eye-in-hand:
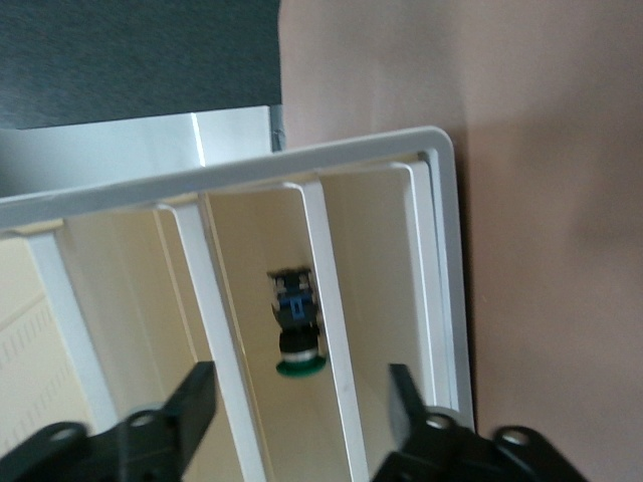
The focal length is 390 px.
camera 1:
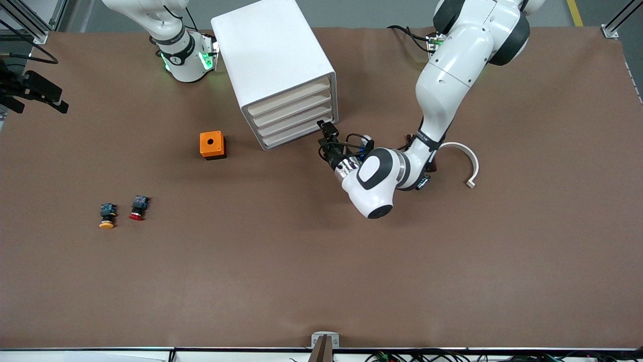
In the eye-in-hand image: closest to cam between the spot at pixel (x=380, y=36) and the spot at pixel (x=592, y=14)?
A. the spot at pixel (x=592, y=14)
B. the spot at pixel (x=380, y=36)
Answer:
A
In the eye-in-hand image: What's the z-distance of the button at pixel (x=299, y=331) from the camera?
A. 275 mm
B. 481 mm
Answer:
A
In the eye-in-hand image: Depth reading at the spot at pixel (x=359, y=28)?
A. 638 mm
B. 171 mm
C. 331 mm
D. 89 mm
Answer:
C
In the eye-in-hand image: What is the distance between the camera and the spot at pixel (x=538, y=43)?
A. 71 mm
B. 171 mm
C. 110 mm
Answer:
B
